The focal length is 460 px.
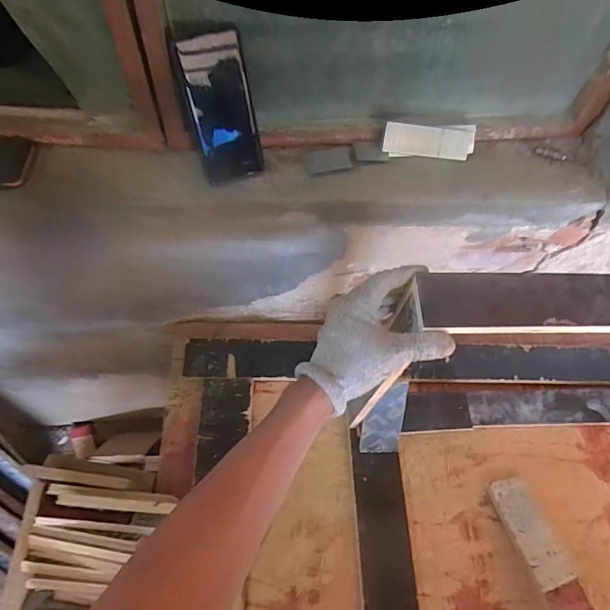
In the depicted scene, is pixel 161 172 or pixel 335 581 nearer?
pixel 161 172

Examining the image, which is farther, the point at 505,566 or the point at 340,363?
the point at 505,566

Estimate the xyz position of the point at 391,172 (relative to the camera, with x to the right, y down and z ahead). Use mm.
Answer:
(114, -174, 603)

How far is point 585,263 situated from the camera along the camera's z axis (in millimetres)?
746

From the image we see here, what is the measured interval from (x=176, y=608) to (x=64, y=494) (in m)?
0.46

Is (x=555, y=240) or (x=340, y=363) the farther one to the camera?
(x=555, y=240)

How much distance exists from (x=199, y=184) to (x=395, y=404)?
429 mm

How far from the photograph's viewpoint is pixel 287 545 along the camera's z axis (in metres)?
0.69

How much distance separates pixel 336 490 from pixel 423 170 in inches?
19.64

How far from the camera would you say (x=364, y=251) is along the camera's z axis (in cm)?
66.7

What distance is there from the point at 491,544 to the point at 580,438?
10.01 inches

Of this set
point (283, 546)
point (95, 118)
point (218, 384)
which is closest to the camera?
point (95, 118)

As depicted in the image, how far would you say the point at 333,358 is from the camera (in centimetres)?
42.0

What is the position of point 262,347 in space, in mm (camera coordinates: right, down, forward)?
(-77, 77, 824)

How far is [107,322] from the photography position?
0.80 meters

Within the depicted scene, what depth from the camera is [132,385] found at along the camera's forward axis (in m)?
1.07

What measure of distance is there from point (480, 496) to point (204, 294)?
559 mm

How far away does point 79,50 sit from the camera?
0.50m

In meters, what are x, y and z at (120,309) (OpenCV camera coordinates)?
(-0.307, 0.008, 0.764)

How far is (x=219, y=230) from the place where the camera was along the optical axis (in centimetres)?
61.3

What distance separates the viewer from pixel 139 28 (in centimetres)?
45.9

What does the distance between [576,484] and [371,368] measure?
23.17 inches

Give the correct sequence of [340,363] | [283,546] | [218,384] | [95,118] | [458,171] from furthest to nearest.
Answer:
[218,384] → [283,546] → [458,171] → [95,118] → [340,363]
